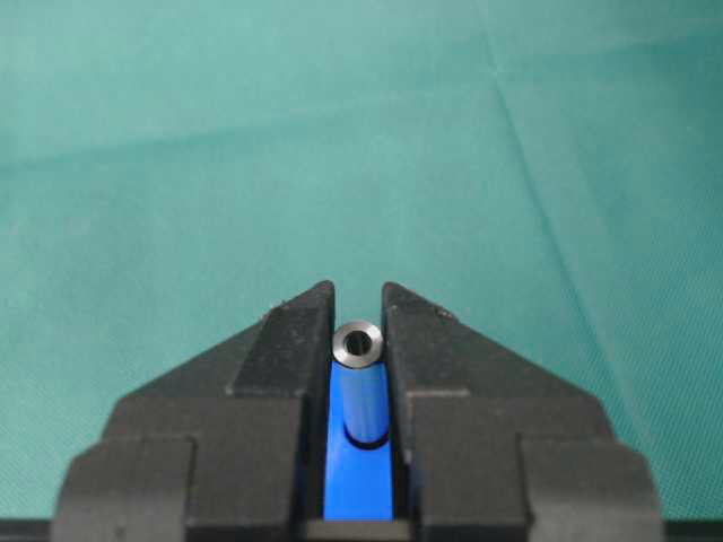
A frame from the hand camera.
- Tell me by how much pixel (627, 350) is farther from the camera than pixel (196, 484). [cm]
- 17.8 centimetres.
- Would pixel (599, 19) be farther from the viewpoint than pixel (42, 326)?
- Yep.
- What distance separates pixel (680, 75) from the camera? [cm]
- 32.2 centimetres.
